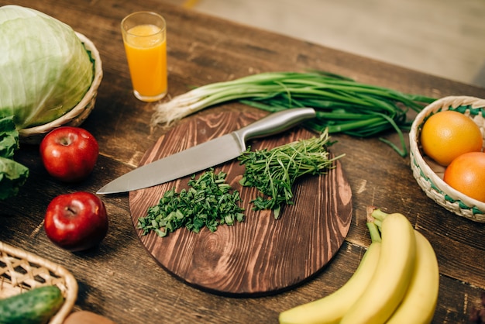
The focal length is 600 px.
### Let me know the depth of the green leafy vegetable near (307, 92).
approximately 91.1 centimetres

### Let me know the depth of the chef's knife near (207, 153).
approximately 82.3 centimetres

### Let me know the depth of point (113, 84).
approximately 94.0 centimetres

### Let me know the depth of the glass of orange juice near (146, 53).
approximately 86.5 centimetres

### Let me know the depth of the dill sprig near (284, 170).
approximately 79.3 centimetres

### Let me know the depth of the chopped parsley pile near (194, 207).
approximately 76.0 centimetres

